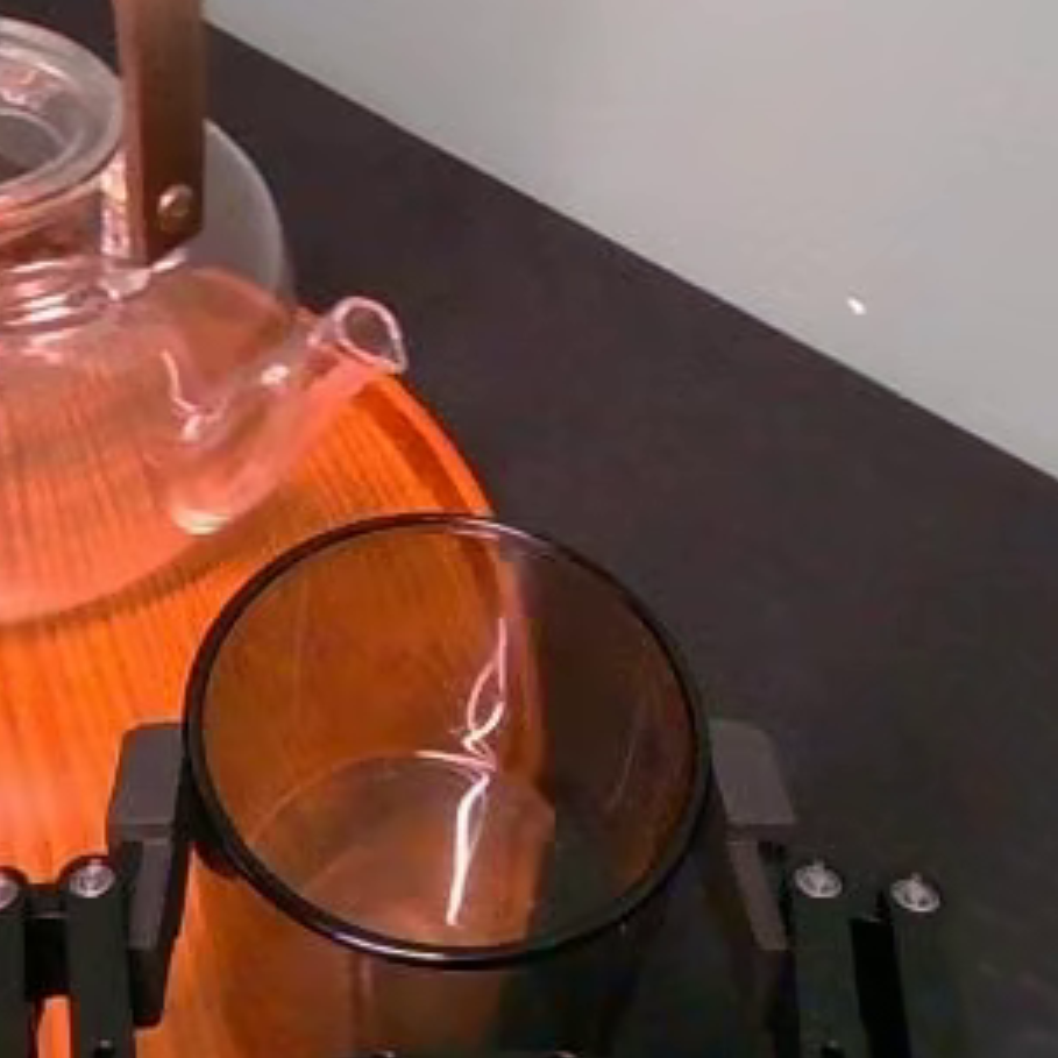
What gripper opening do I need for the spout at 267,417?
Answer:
0.8in
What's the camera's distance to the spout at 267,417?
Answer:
10.7in
